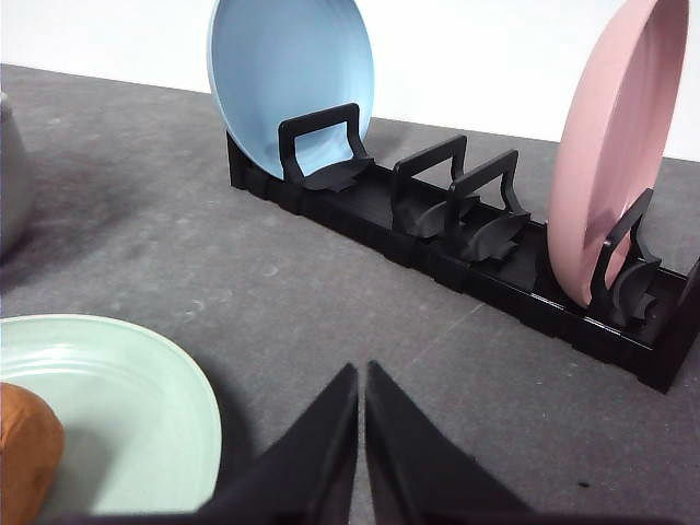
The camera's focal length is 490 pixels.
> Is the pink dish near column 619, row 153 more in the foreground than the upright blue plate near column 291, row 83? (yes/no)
yes
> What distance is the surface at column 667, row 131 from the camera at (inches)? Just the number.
15
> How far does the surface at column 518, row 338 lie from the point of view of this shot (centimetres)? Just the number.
33
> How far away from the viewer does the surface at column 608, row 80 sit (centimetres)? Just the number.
24
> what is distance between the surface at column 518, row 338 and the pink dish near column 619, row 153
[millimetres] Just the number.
161
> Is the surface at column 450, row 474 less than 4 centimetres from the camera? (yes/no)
no
